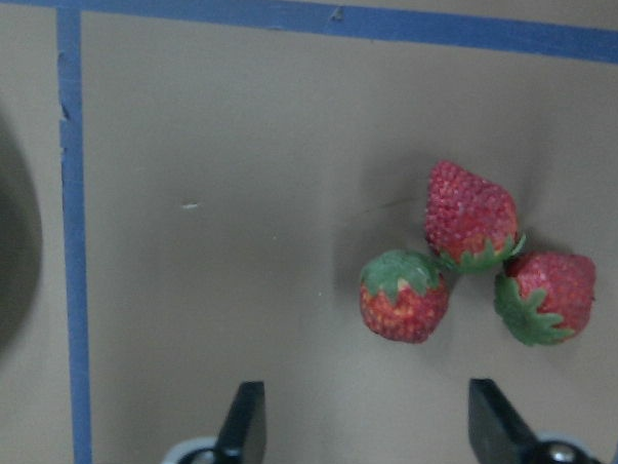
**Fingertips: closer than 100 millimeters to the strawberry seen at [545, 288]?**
Yes.

